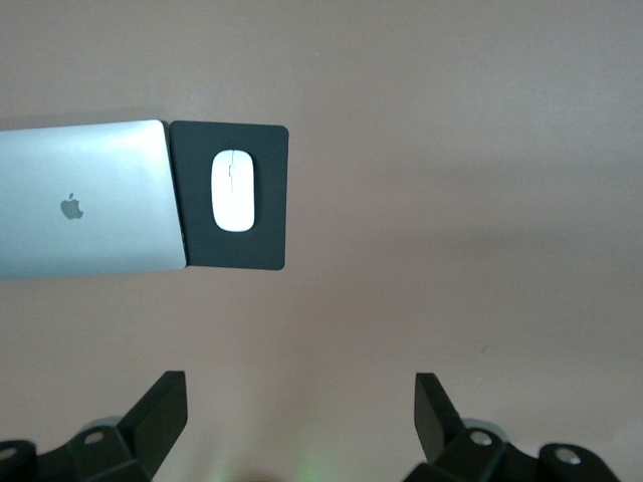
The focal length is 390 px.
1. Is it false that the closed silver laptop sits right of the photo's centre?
yes
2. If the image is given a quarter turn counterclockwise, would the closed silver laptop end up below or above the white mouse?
below
